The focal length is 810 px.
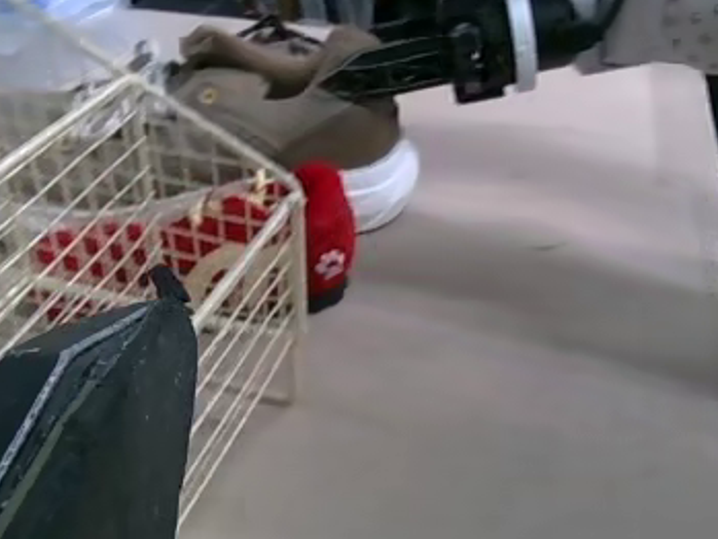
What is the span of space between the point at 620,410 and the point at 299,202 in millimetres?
169

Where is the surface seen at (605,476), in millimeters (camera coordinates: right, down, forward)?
(99, 83, 325)

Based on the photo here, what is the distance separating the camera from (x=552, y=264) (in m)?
0.441

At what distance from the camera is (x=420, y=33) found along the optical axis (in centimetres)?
41.8

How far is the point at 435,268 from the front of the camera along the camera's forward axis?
1.438ft

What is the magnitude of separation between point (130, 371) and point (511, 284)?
0.363 meters

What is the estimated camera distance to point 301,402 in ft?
1.181

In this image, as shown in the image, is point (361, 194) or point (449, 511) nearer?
point (449, 511)

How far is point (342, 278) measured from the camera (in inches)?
16.21

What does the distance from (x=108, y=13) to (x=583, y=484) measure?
51.3 centimetres

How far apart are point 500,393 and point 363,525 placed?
0.093m

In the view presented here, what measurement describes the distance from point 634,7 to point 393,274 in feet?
0.587

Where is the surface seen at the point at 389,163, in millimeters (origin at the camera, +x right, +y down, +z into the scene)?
(18, -61, 464)

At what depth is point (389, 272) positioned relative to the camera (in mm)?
437

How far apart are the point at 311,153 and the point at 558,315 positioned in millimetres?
156

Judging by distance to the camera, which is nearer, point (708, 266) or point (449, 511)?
point (449, 511)

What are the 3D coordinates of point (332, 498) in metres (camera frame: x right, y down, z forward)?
(-0.010, 0.088, 0.317)

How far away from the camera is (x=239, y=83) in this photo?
0.446 m

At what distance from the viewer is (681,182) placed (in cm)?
51.3

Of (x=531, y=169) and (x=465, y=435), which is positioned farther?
(x=531, y=169)

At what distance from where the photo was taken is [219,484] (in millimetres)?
323
